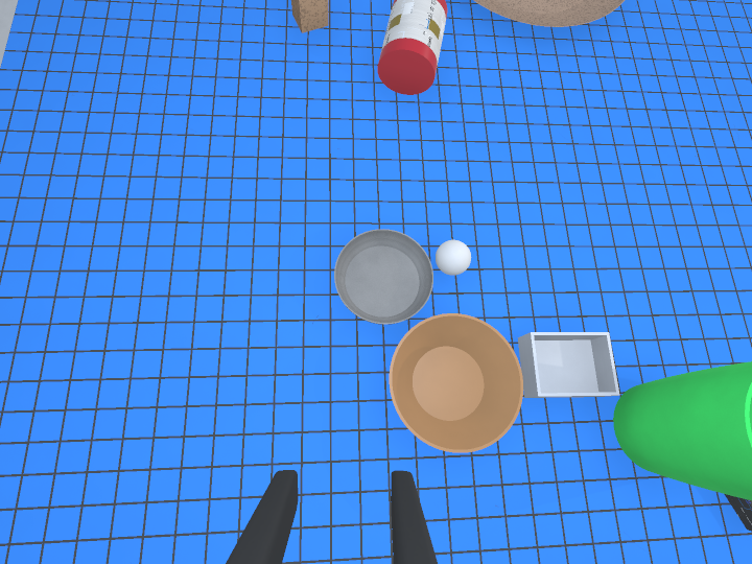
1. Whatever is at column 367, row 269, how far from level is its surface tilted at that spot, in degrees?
0
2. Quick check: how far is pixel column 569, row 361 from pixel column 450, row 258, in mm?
147
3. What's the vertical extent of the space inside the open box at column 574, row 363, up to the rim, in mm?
26
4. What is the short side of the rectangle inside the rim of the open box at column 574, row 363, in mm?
49
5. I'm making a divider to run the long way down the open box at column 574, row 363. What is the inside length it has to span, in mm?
67
